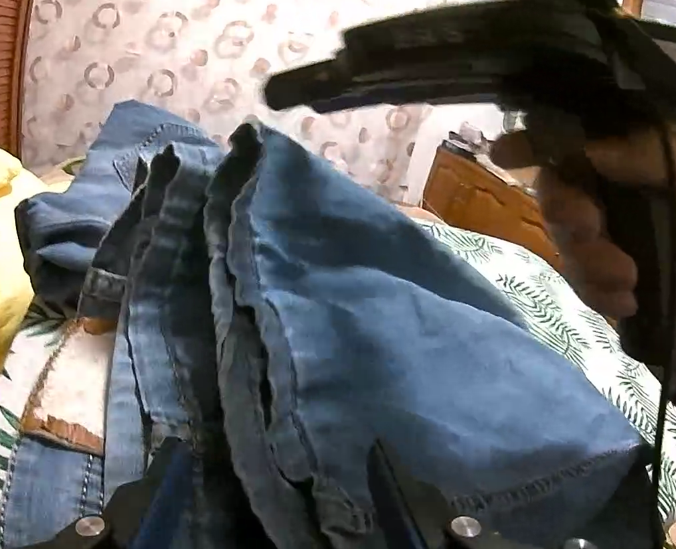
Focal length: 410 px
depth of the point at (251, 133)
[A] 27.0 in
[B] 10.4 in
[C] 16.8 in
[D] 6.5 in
D
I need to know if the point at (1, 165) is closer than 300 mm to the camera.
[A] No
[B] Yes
A
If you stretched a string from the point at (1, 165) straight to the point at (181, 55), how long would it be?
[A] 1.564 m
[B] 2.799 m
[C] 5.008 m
A
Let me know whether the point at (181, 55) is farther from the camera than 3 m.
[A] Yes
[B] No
B
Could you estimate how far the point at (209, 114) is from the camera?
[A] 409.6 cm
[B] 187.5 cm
B
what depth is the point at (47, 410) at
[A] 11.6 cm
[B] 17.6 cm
A
